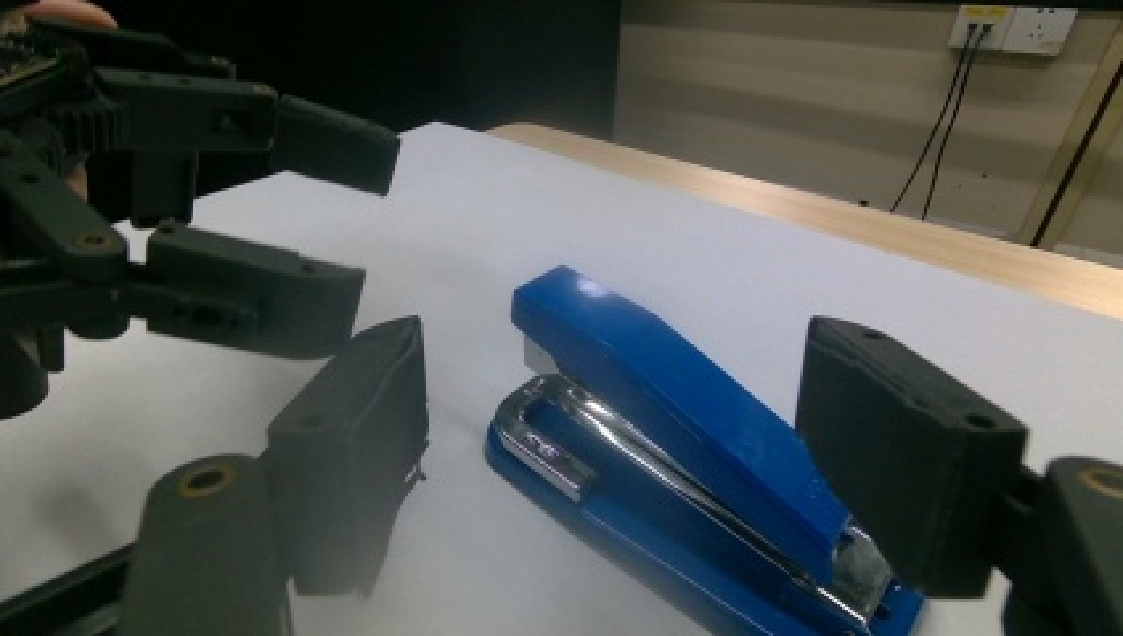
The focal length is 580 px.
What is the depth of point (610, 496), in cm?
17.1
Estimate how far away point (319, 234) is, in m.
0.35
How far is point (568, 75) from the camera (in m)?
1.11
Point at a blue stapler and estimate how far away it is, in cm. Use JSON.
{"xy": [642, 446], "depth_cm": 16.8}
